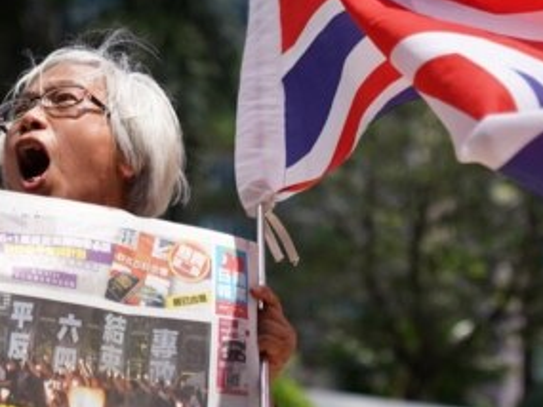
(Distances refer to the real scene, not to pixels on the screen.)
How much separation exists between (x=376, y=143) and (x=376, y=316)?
9.94ft

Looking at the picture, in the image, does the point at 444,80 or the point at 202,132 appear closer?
the point at 444,80

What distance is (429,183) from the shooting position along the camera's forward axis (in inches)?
1122

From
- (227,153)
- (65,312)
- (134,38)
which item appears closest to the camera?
(65,312)

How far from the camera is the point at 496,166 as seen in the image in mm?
3572

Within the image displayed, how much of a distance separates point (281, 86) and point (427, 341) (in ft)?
84.6

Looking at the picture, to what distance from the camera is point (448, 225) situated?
97.0 feet

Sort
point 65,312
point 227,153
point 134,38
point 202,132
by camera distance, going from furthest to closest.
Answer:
1. point 227,153
2. point 202,132
3. point 134,38
4. point 65,312

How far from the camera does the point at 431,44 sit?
151 inches

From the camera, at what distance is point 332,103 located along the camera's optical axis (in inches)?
173

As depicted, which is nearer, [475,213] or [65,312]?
[65,312]

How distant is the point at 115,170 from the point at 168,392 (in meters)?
0.45

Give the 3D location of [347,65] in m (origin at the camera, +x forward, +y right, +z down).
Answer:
(4.42, 0.16, -0.29)

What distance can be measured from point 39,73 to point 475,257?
2588cm

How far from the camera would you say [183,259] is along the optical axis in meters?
3.71

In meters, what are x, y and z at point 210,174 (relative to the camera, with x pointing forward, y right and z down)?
(21.65, -0.63, -0.31)

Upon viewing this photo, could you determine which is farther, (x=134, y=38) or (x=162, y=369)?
(x=134, y=38)

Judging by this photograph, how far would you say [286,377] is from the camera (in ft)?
74.1

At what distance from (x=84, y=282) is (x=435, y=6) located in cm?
99

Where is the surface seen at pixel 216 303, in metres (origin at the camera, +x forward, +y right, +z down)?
(3.72, -0.10, 0.18)

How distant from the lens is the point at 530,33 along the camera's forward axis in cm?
409

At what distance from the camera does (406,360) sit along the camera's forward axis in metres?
30.7

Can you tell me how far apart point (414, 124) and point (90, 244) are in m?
24.9
